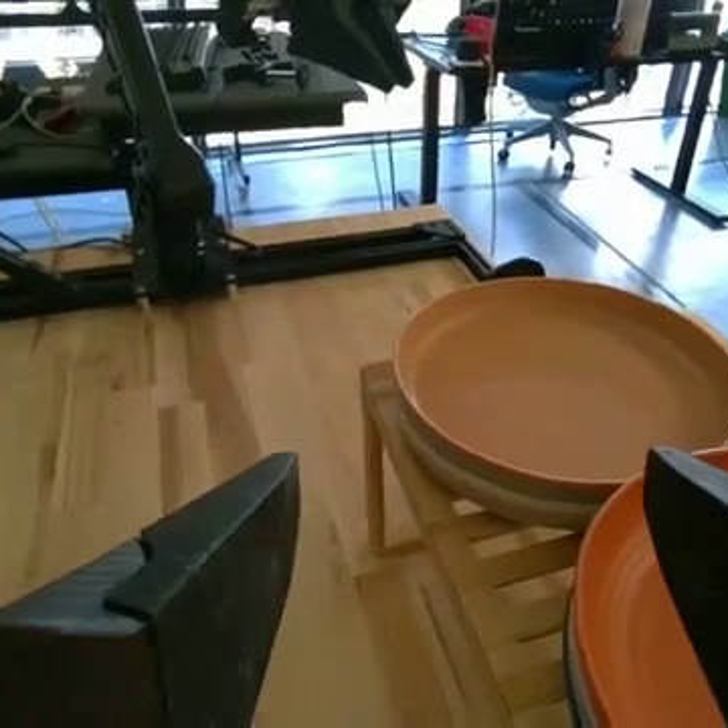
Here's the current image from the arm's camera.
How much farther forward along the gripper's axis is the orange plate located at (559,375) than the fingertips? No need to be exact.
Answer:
Approx. 261 millimetres
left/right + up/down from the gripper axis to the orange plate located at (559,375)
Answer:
74 millimetres right / 83 millimetres down
